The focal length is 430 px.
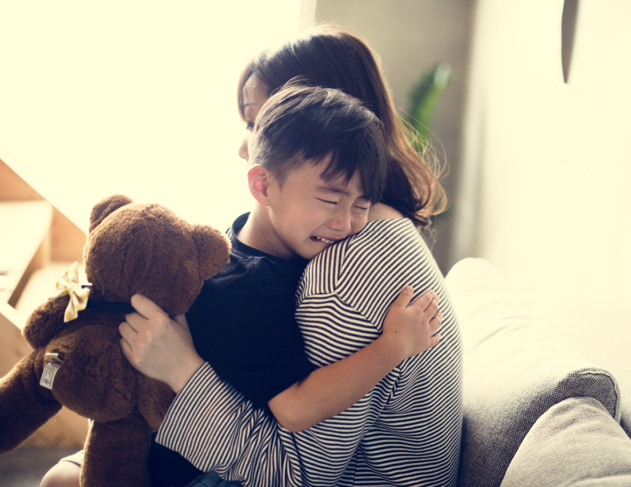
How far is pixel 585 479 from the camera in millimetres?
518

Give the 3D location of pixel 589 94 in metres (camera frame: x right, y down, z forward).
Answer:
(0.75, -0.41, 1.17)

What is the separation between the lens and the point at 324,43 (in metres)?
0.91

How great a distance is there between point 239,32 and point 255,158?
1630mm

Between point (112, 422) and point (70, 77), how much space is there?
192 cm

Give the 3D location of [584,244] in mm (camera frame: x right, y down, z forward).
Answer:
(748, 2, 1183)

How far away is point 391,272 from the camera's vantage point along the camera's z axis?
671 mm

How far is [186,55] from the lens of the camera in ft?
6.95

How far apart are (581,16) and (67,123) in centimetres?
214

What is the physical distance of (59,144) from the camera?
208cm

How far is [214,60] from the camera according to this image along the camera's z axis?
215cm

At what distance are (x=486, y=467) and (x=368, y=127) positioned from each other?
0.61 m

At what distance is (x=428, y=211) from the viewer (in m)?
1.02

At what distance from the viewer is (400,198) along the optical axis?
2.99ft

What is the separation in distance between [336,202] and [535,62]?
1.16 metres

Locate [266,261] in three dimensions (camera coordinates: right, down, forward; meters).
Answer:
(-0.09, 0.03, 0.75)

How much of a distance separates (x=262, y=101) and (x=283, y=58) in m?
0.10

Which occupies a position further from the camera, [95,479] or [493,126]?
[493,126]

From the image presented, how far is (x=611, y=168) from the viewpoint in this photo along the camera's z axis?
1.06 metres

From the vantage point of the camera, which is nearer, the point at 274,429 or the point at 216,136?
the point at 274,429

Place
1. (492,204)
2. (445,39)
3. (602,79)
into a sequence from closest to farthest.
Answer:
(602,79), (492,204), (445,39)

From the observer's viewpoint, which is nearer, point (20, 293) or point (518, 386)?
point (518, 386)

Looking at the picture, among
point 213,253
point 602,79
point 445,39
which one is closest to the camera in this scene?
point 213,253
